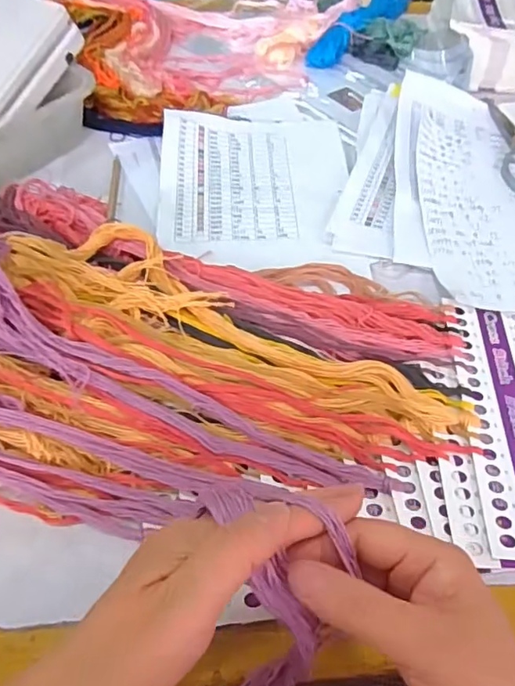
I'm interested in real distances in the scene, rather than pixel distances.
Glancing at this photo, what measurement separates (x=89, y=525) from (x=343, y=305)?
0.26m

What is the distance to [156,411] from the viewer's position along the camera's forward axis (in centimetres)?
40.2

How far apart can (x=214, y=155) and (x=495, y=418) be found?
0.43 m

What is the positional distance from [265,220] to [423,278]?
174 mm

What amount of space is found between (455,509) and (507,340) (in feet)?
0.58

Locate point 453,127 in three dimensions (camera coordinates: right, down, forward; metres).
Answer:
(0.242, -0.263, 0.680)

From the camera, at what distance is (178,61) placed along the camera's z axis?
0.81 m

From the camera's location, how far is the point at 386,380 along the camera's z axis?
419mm

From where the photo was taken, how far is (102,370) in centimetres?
41.1

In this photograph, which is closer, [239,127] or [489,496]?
[489,496]

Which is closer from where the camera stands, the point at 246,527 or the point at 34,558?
the point at 246,527

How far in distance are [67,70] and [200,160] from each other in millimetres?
167

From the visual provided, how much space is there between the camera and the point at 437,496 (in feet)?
1.22

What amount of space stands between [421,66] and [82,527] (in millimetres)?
747

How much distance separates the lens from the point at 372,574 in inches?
10.19

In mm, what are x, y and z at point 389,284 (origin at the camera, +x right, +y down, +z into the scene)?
(127, -55, 524)

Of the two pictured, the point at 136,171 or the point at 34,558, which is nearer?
the point at 34,558

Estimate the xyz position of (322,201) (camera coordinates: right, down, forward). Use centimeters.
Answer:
(7.0, -14.8, 59.4)

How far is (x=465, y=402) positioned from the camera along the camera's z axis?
1.368 feet

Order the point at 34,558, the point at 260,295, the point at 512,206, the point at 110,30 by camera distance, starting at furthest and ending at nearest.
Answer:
the point at 110,30 → the point at 512,206 → the point at 260,295 → the point at 34,558

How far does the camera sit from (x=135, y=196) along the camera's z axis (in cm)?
61.1

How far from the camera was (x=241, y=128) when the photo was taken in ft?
2.25

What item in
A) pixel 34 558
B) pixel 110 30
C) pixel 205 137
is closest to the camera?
pixel 34 558
